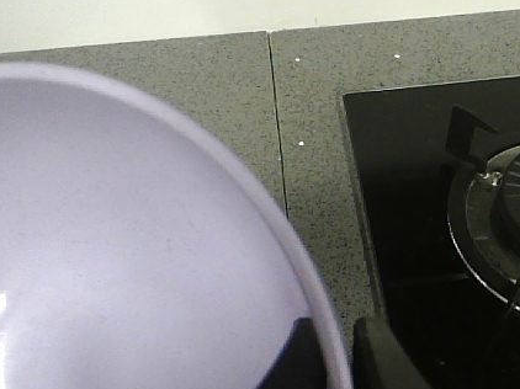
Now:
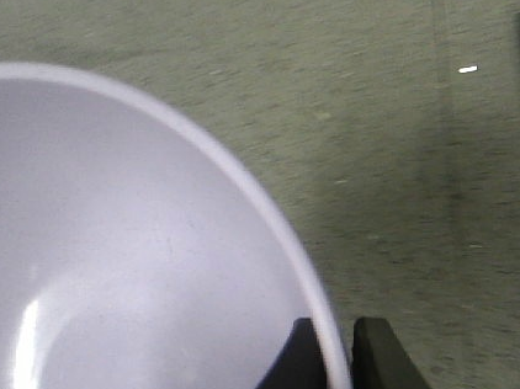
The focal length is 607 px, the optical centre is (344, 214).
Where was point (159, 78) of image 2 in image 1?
hidden
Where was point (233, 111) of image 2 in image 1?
hidden
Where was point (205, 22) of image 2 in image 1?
hidden
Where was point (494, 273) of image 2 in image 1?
hidden
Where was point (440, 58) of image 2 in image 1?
[276, 135]
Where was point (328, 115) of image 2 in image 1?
hidden
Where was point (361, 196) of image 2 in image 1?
hidden
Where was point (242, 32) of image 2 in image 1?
hidden
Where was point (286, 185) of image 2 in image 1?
hidden
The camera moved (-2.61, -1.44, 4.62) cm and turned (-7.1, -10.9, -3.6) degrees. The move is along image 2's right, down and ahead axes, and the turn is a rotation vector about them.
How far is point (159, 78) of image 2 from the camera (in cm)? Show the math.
Match in image 1: hidden, so can't triangulate
Estimated depth ≈ 49.9 cm
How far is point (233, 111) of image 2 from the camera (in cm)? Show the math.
Match in image 1: hidden, so can't triangulate
Estimated depth ≈ 46.8 cm
